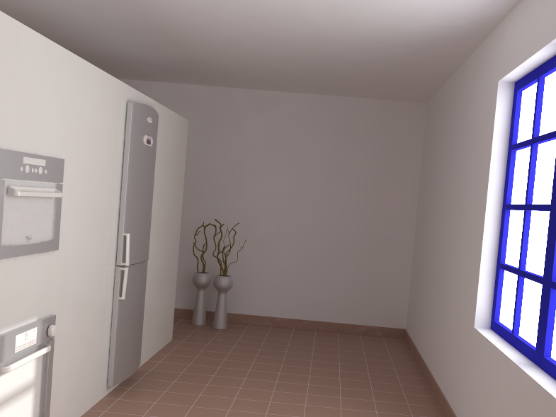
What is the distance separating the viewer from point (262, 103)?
6711 millimetres

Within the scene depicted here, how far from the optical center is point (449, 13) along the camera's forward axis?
3595 millimetres

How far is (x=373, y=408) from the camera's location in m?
4.18

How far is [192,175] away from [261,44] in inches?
92.2

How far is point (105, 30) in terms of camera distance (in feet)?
15.7

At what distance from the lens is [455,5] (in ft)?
11.3

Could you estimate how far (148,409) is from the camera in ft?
12.7

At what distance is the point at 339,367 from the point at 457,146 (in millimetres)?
2054

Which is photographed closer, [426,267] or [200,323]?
[426,267]

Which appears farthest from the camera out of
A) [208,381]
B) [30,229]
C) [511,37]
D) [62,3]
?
[208,381]

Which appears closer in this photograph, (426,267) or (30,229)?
(30,229)

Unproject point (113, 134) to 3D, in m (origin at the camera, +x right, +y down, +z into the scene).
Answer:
(-0.99, -0.44, 3.88)

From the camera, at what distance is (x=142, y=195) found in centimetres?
432

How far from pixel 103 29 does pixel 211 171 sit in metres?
2.29

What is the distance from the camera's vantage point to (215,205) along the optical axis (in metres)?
6.76

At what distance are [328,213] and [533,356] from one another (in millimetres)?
3949

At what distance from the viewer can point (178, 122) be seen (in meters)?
5.39

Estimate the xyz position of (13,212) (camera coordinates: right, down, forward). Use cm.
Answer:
(-112, 2, 274)

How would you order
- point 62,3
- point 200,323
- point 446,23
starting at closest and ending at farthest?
1. point 446,23
2. point 62,3
3. point 200,323

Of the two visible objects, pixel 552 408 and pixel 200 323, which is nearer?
pixel 552 408

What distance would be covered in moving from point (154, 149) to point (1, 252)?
6.61 feet

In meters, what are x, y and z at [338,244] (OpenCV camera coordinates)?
(0.64, 0.38, 6.65)

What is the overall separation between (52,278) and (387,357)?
345 centimetres
